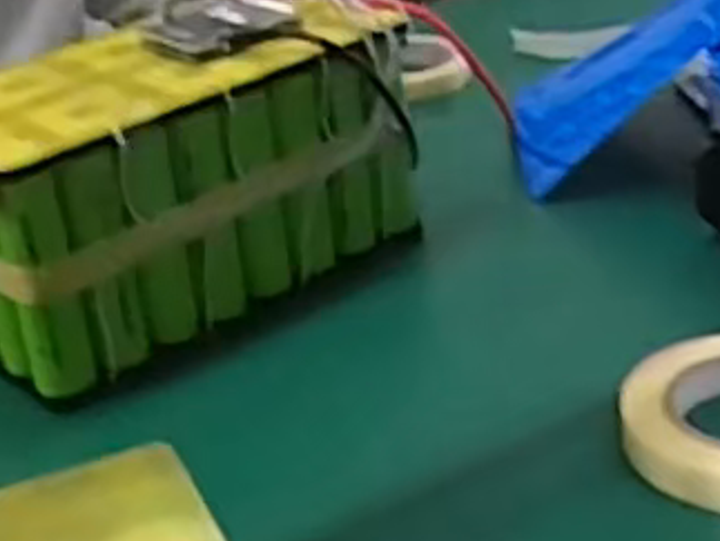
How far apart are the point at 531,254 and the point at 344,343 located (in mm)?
138

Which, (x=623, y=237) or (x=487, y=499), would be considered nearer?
(x=487, y=499)

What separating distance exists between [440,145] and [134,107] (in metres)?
0.31

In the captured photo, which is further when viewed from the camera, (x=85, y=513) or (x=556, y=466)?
(x=556, y=466)

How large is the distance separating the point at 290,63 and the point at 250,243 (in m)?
0.10

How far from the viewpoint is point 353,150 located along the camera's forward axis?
0.80m

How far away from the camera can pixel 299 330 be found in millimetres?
836

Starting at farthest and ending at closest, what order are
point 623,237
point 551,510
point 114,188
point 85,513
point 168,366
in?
point 623,237, point 168,366, point 114,188, point 551,510, point 85,513

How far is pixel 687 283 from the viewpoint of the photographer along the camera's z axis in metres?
0.86

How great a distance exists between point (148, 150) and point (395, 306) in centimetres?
22.0

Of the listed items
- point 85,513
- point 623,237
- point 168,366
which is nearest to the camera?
point 85,513

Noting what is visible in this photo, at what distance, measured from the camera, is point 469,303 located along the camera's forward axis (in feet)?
2.86

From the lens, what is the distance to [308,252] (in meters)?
0.81

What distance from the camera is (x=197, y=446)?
0.79 m

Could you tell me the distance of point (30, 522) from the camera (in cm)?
39.4

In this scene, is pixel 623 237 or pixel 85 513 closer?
pixel 85 513

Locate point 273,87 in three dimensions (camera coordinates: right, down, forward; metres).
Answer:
(-0.048, -0.100, 0.752)

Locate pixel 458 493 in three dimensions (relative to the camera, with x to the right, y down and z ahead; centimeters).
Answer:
(4.6, 10.5, 64.0)

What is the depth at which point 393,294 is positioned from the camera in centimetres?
86.1

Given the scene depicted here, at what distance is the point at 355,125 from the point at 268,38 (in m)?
0.07

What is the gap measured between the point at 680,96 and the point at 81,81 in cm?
45.4

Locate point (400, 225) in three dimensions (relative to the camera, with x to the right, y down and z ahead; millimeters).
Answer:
(25, -28, 850)

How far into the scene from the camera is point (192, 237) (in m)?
0.75
